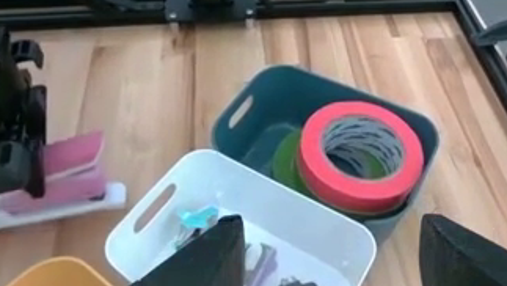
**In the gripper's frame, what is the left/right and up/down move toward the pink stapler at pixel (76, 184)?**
21.1 cm left, 14.2 cm down

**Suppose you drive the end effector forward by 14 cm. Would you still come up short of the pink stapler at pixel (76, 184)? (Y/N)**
Y

